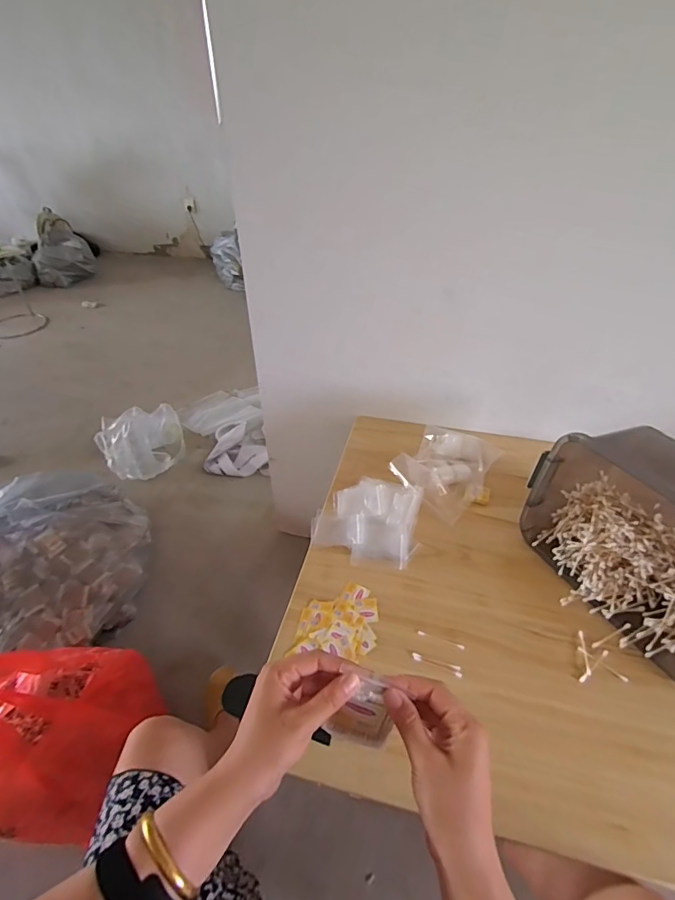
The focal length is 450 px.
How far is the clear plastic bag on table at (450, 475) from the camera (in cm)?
99.6
